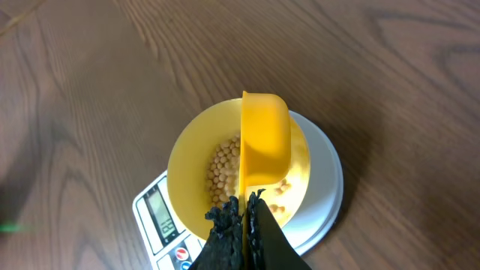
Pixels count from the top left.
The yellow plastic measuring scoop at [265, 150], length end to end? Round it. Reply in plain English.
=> It's 2 inches long.
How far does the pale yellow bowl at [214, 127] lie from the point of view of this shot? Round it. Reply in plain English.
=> About 9 inches.
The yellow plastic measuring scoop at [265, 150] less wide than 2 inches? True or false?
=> true
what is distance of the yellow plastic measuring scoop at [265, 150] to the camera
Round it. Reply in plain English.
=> Close to 6 inches.
